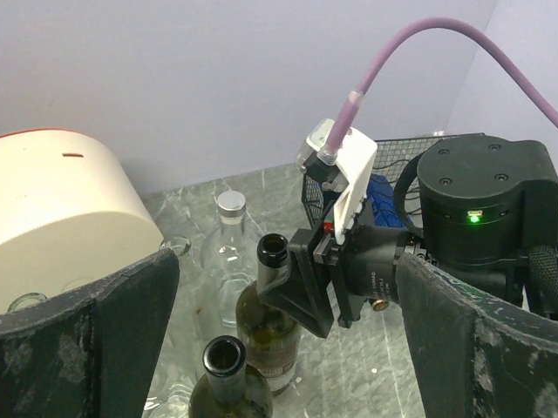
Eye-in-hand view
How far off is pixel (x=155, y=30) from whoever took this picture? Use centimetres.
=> 57.8 cm
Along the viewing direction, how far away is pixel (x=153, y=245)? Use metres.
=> 0.496 m
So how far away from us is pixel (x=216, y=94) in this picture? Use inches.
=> 27.1 in
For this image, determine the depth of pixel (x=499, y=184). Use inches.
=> 7.3 in
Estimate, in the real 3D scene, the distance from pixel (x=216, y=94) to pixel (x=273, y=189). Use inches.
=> 8.8 in
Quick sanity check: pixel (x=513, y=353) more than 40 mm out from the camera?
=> yes
